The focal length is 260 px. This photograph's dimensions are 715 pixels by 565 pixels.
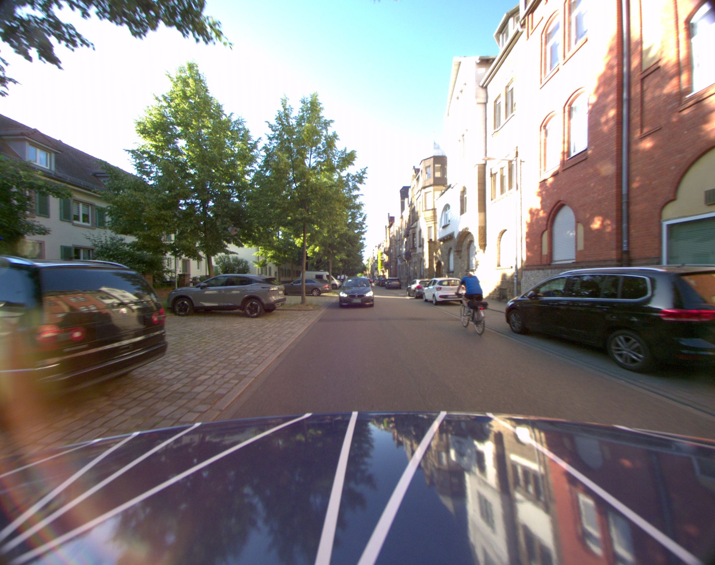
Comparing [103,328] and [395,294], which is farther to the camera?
[395,294]

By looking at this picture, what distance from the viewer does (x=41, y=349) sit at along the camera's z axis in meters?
2.49

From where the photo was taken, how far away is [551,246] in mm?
10449

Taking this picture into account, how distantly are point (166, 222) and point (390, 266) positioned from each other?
54.5m

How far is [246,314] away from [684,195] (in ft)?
42.2

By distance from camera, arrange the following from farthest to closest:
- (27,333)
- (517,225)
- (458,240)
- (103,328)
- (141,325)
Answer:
(458,240) → (517,225) → (141,325) → (103,328) → (27,333)

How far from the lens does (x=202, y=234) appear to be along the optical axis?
1494 centimetres

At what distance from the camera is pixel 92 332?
2924 millimetres

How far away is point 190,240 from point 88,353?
10836 mm

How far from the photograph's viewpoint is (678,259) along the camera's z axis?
26.0 metres

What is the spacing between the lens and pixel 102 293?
311cm

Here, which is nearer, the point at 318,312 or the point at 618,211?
the point at 618,211

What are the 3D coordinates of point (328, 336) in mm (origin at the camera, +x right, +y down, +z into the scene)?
(-817, 1537, 7521)

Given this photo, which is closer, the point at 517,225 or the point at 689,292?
the point at 689,292

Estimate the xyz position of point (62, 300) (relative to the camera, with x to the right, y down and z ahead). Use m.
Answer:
(-3.09, 0.19, 2.72)

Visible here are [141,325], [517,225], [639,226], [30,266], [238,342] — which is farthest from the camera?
[517,225]

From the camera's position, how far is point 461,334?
7.62 m

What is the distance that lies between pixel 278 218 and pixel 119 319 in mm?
9390

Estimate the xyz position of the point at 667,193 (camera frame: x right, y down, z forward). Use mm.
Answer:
(7861, -2258, 6663)

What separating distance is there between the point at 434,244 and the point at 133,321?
29.0m

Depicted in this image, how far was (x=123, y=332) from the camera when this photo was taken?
10.7ft

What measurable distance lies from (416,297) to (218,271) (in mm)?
25946

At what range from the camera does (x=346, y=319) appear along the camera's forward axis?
10275 mm
